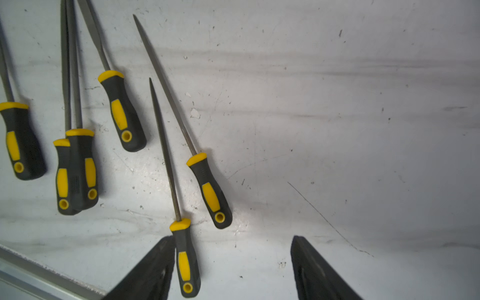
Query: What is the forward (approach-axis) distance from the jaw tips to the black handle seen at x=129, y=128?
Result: For the fingertips to be even with the black handle seen at x=129, y=128, the arm must advance 5.9 cm.
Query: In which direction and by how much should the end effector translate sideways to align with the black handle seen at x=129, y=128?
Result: Seen from the wrist camera, the black handle seen at x=129, y=128 is offset from the fingertips by 8.3 cm left.
